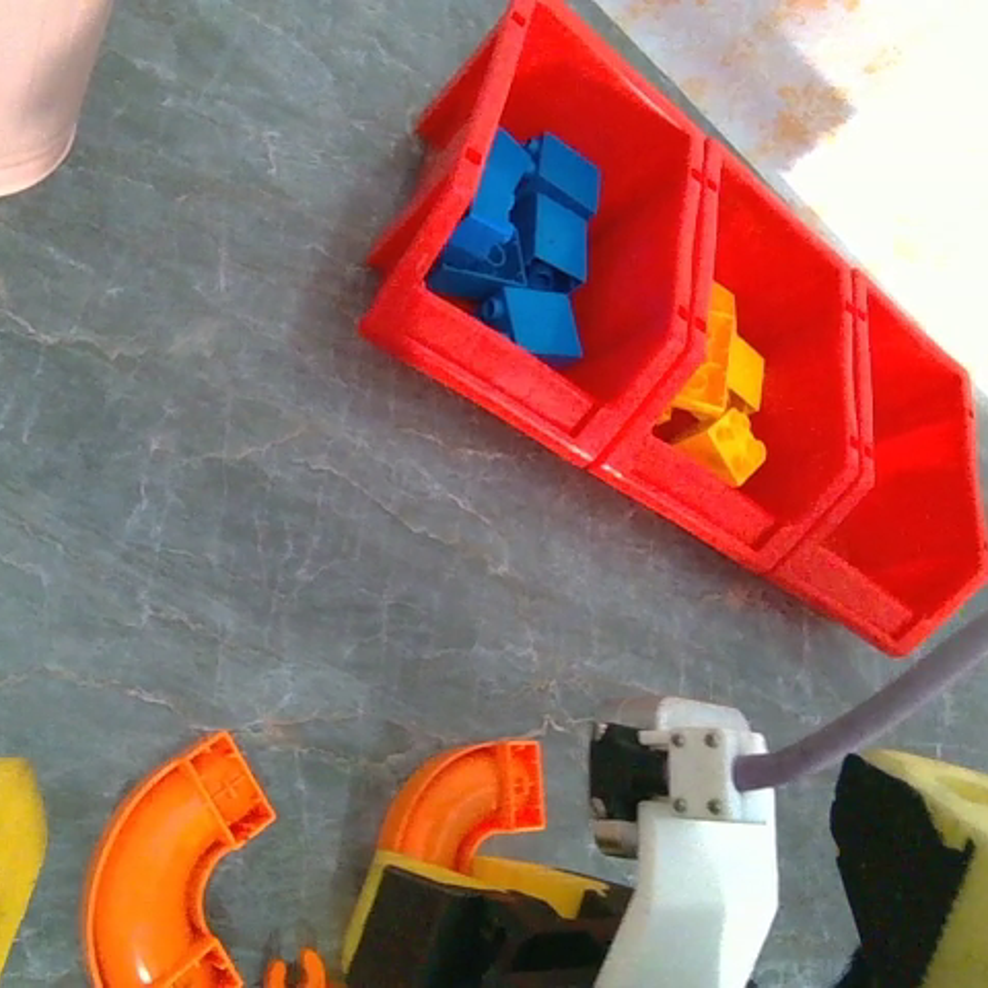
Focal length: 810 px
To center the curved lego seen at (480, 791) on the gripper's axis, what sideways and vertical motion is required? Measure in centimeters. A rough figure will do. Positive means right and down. 2, 15
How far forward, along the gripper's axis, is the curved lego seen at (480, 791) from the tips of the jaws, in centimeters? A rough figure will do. 15
